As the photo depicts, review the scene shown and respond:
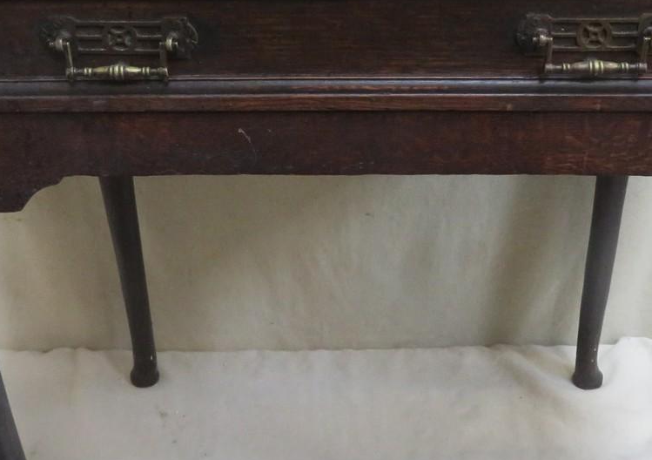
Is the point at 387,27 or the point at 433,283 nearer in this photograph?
the point at 387,27

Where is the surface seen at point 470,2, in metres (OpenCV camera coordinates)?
(0.11, -0.18, 0.71)

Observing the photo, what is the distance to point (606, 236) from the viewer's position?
1.29 metres

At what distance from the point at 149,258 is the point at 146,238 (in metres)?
0.04

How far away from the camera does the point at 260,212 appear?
144 cm

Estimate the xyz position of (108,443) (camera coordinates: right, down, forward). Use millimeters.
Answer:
(-322, 316, 1349)

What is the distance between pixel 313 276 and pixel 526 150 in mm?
765

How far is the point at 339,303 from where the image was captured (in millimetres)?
1512

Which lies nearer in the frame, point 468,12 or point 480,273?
point 468,12

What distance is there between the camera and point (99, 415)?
1.41 m

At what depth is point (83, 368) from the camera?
4.93ft

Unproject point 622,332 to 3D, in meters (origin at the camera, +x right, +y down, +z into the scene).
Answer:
(0.50, 0.17, 1.53)

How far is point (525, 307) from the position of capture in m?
1.51

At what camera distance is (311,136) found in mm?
763

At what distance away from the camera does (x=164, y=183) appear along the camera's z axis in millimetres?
1424

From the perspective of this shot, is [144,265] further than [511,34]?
Yes

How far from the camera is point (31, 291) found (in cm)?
151

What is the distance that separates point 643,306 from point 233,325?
2.25 feet

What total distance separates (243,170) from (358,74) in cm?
13

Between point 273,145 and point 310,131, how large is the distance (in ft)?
0.11

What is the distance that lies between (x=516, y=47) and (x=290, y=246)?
79 cm
